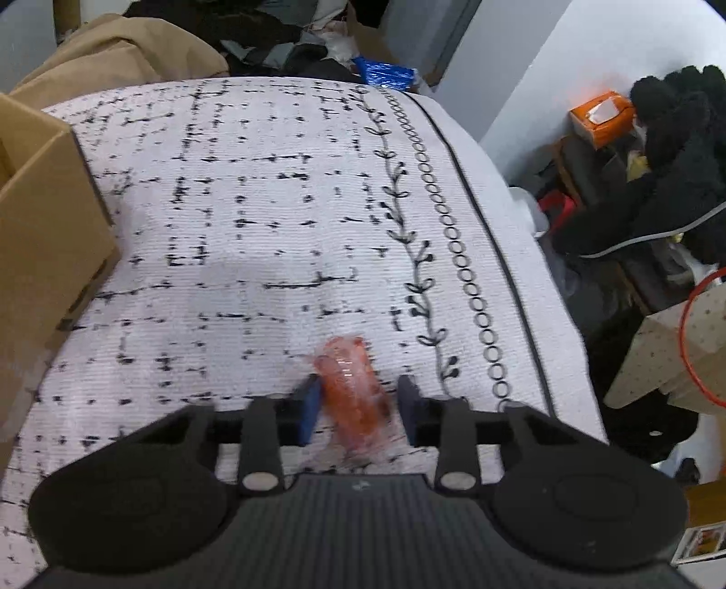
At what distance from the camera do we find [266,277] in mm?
172

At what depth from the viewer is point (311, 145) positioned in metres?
0.222

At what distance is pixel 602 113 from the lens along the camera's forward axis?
46.8cm

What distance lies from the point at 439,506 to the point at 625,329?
1.984 feet

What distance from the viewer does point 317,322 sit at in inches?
6.67

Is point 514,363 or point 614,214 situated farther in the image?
point 614,214

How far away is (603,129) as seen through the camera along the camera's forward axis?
18.86 inches

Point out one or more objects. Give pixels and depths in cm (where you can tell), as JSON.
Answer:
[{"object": "cardboard box", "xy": [41, 254]}, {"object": "orange snack packet", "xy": [352, 392], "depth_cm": 14.0}, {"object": "patterned white cloth", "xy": [254, 218], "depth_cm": 18.7}]

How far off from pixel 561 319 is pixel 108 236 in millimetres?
277

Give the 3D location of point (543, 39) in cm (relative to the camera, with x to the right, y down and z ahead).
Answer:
(31.9, -44.8, 38.0)

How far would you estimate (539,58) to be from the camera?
41.3cm

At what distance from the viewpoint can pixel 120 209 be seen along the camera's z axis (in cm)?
16.6

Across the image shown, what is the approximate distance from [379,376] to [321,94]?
240mm

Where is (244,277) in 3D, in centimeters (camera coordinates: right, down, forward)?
(-6.0, -1.2, 16.9)

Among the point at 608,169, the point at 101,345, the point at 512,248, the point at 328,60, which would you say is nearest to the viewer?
the point at 101,345

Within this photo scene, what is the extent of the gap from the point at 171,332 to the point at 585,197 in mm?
626

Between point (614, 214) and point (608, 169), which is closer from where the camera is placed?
point (614, 214)

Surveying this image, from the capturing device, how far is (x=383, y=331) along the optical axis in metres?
0.176
